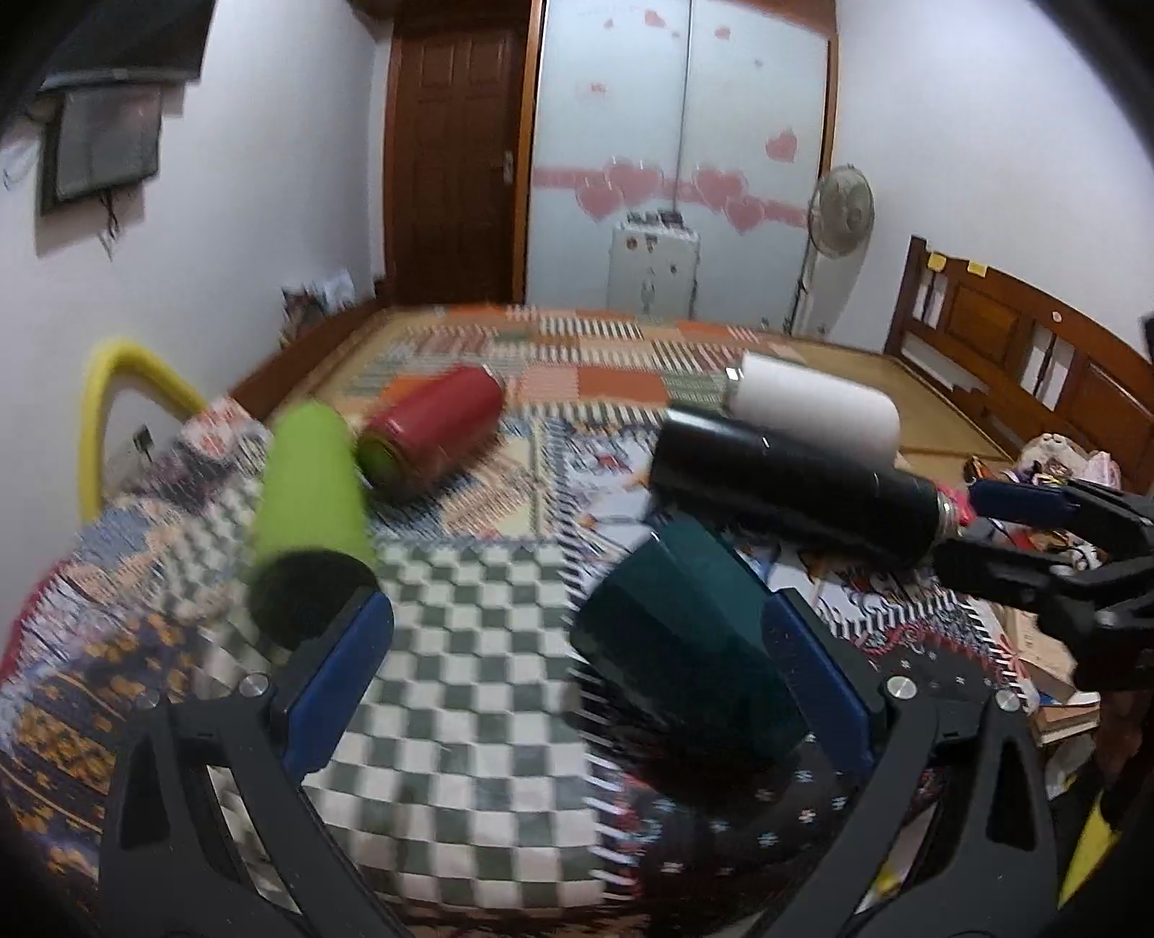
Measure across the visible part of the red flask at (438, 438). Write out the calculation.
True size ≈ 5.7 cm
Endpoints: (410, 393), (456, 467)
Size in pixels = sqrt((456 - 410)^2 + (467 - 393)^2) = 87 px
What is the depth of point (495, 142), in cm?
206.1
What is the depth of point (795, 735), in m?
0.110
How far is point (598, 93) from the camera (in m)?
1.506
